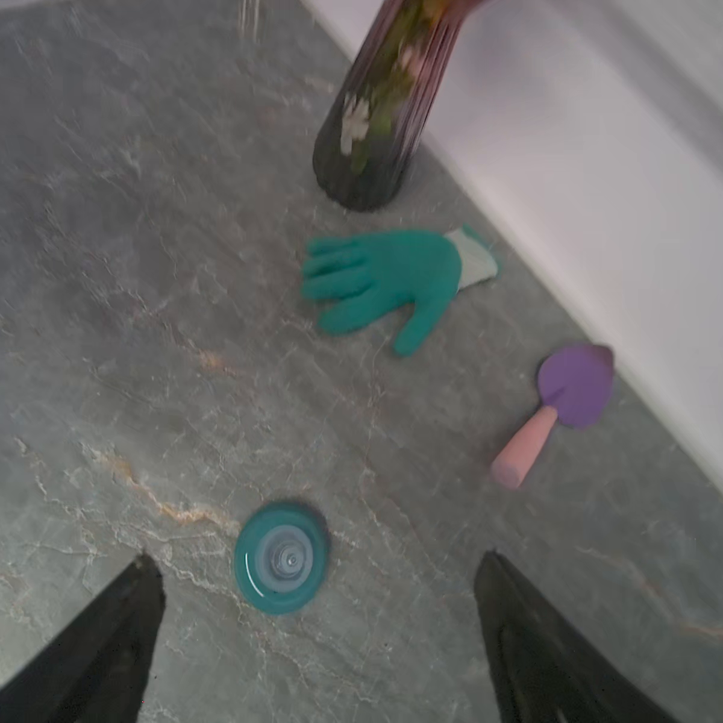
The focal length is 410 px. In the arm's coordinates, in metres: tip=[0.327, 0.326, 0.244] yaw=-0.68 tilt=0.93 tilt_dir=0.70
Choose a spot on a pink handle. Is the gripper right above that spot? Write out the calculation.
Pink handle: pixel (526, 447)
Spot straight below the gripper: (241, 565)
Error right in the picture ≈ 0.233 m
Error up in the picture ≈ 0.087 m
Picture right, in the arm's axes = (cos(yaw), sin(yaw)) = (cos(-0.68), sin(-0.68)) = (0.778, -0.629)
Picture up, in the arm's axes = (-sin(yaw), cos(yaw)) = (0.629, 0.778)
Move = error right × picture right + error up × picture up = 0.233 × (0.778, -0.629) + 0.087 × (0.629, 0.778) = (0.236, -0.079) m
Goal = tip + move = (0.327, 0.326) + (0.236, -0.079) = (0.563, 0.247) m
Length of the move = √(0.236² + (-0.079)²) = 0.249 m
Lined up (within 0.02 m)? 0.249 ≥ 0.02, so no
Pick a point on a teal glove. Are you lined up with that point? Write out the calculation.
Teal glove: pixel (386, 285)
Spot straight below the gripper: (241, 565)
Error right in the picture ≈ 0.118 m
Error up in the picture ≈ 0.228 m
Picture right, in the arm's axes = (cos(yaw), sin(yaw)) = (cos(-0.68), sin(-0.68)) = (0.778, -0.629)
Picture up, in the arm's axes = (-sin(yaw), cos(yaw)) = (0.629, 0.778)
Move = error right × picture right + error up × picture up = 0.118 × (0.778, -0.629) + 0.228 × (0.629, 0.778) = (0.235, 0.103) m
Goal = tip + move = (0.327, 0.326) + (0.235, 0.103) = (0.562, 0.429) m
Length of the move = √(0.235² + 0.103²) = 0.257 m
Lined up (within 0.02 m)? 0.257 ≥ 0.02, so no
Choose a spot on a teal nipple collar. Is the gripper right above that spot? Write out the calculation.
Teal nipple collar: pixel (282, 559)
Spot straight below the gripper: (241, 565)
Error right in the picture ≈ 0.026 m
Error up in the picture ≈ 0.004 m
Picture right, in the arm's axes = (cos(yaw), sin(yaw)) = (cos(-0.68), sin(-0.68)) = (0.778, -0.629)
Picture up, in the arm's axes = (-sin(yaw), cos(yaw)) = (0.629, 0.778)
Move = error right × picture right + error up × picture up = 0.026 × (0.778, -0.629) + 0.004 × (0.629, 0.778) = (0.023, -0.013) m
Goal = tip + move = (0.327, 0.326) + (0.023, -0.013) = (0.350, 0.313) m
Length of the move = √(0.023² + (-0.013)²) = 0.026 m
Lined up (within 0.02 m)? 0.026 ≥ 0.02, so no
